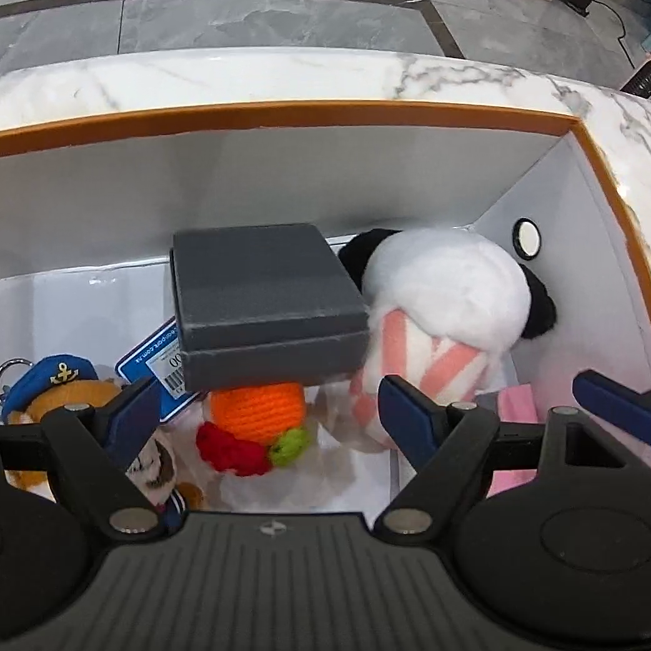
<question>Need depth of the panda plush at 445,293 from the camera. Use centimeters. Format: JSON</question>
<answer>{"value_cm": 17.8}</answer>
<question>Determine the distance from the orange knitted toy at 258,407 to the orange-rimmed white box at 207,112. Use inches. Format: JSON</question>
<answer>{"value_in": 4.3}</answer>
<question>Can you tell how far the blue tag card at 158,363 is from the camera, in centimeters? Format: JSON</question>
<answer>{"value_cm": 21.1}</answer>
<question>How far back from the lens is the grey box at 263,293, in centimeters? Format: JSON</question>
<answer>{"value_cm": 17.2}</answer>
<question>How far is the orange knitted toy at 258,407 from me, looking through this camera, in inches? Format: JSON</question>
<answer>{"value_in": 6.9}</answer>
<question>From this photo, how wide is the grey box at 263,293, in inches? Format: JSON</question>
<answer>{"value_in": 2.7}</answer>
